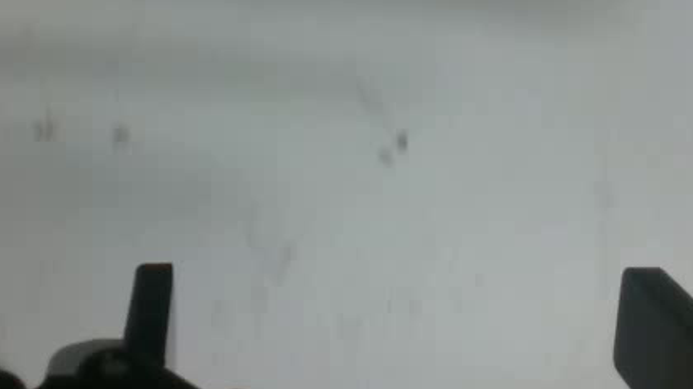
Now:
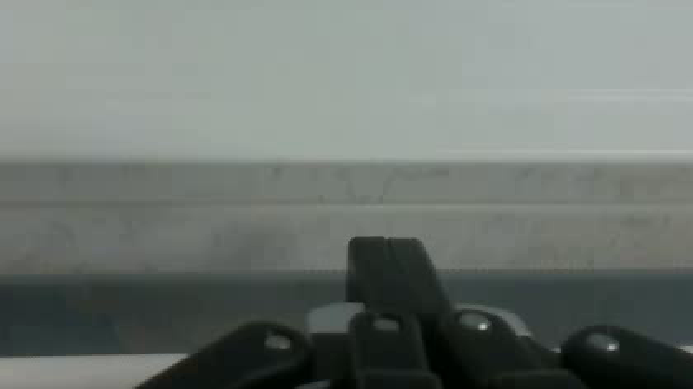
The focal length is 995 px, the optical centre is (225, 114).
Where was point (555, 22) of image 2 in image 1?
out of view
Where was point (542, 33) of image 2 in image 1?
out of view
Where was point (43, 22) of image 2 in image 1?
out of view
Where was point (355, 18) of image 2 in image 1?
out of view
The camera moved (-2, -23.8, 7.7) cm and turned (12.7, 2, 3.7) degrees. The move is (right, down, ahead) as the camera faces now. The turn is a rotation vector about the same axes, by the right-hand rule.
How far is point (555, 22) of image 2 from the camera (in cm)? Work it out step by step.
Match in image 1: out of view, so can't triangulate
Depth ≈ 27.5 cm
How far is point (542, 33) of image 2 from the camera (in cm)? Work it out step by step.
Match in image 1: out of view, so can't triangulate
Depth ≈ 27.2 cm
